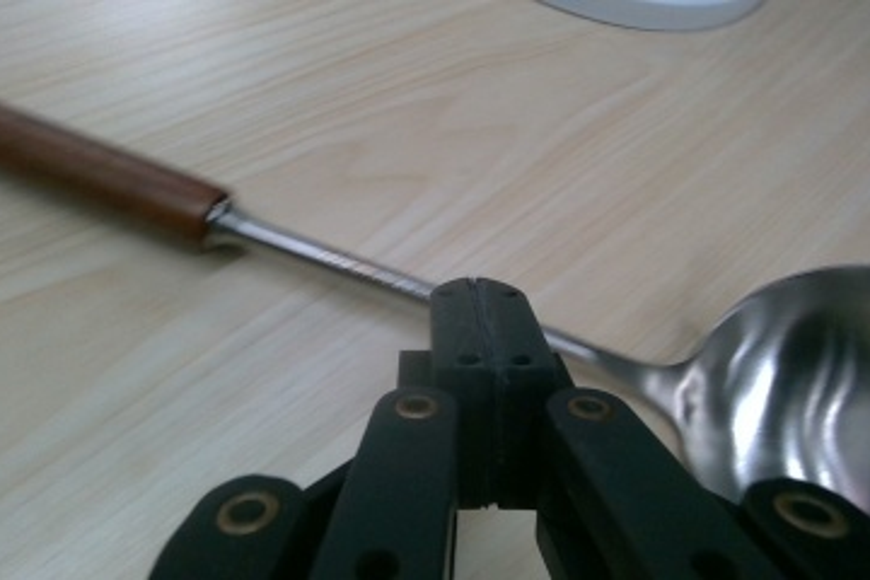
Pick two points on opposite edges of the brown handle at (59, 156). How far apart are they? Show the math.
True size ≈ 1.3 cm
Edge pixels: (51, 180), (69, 133)
Size in the image = √((69 − 51)² + (180 − 133)²) = 50 px
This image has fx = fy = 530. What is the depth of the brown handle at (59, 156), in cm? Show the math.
Distance = focal length × true size ÷ size in the image = 530 × 1.3 ÷ 50 = 13.8 cm
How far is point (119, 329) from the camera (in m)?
0.128
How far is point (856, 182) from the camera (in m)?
0.201
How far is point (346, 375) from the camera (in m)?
0.134
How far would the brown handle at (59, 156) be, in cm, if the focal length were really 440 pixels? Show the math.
Distance = focal length × true size ÷ size in the image = 440 × 1.3 ÷ 50 = 11.4 cm
